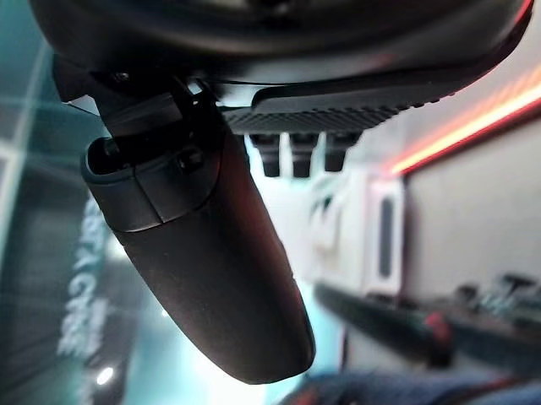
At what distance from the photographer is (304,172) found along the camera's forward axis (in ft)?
0.474

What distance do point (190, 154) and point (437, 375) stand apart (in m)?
0.199

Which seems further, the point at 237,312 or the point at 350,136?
the point at 350,136

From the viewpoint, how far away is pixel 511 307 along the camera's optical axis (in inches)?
9.28

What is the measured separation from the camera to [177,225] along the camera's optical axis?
6.2cm

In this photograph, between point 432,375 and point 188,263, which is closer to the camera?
point 188,263

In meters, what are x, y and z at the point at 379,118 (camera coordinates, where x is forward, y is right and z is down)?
(0.072, 0.031, -0.026)

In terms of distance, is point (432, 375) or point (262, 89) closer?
point (262, 89)

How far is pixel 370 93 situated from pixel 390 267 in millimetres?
1109

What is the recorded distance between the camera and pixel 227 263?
0.069 meters

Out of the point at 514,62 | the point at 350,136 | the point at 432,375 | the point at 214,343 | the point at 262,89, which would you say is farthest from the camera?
the point at 514,62

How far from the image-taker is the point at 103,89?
5.4 cm

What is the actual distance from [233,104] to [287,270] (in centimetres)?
5.2

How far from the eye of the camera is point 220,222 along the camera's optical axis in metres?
0.064

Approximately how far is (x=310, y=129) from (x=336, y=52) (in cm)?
3.9

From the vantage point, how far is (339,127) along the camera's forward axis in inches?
3.17

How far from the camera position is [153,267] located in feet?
0.223

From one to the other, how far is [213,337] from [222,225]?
0.126 ft

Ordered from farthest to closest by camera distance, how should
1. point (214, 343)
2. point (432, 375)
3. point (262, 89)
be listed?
point (432, 375) > point (214, 343) > point (262, 89)

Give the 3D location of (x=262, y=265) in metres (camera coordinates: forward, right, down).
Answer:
(0.074, -0.002, 0.016)

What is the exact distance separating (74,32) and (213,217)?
1.66 inches

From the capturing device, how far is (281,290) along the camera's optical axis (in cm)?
7.8

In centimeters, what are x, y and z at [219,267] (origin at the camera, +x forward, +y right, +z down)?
(6.9, -1.4, 1.5)
